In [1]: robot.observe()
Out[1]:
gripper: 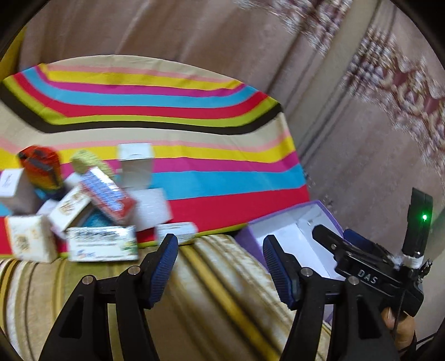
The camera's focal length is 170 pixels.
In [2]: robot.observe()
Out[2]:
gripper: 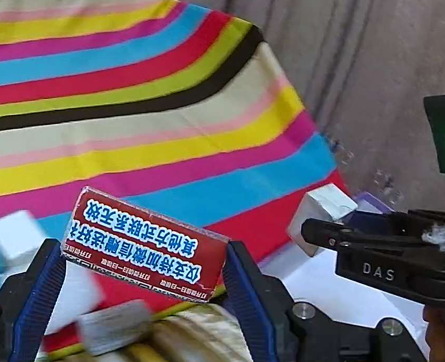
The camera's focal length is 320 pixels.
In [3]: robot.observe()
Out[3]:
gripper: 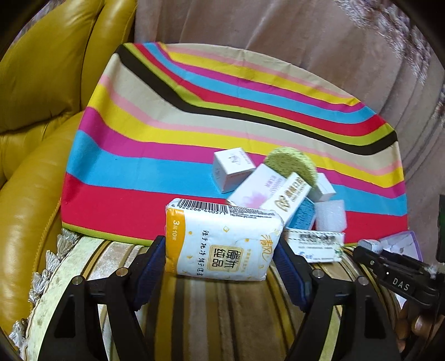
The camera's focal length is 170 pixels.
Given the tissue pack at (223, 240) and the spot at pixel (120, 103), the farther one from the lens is the spot at pixel (120, 103).
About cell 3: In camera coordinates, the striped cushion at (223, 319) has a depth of 3.8 in.
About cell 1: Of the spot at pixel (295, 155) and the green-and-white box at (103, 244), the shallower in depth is the green-and-white box at (103, 244).
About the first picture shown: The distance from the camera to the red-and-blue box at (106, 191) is 5.2 in.
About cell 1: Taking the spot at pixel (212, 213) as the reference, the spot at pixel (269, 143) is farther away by 9.1 in.
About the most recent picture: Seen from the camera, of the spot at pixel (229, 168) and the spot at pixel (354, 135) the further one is the spot at pixel (354, 135).
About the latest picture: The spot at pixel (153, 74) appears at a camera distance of 11.8 in.
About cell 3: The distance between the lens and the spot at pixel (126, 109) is 10.1 in.
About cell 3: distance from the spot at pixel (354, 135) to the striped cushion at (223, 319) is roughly 26.4 in
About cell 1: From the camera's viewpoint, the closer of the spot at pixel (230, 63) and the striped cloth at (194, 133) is the striped cloth at (194, 133).
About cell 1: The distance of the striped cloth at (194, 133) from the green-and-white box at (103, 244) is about 14.9 in.
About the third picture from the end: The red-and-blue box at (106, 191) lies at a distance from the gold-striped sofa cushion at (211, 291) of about 5.3 in.
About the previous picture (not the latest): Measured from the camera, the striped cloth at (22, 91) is 17.0 in away.
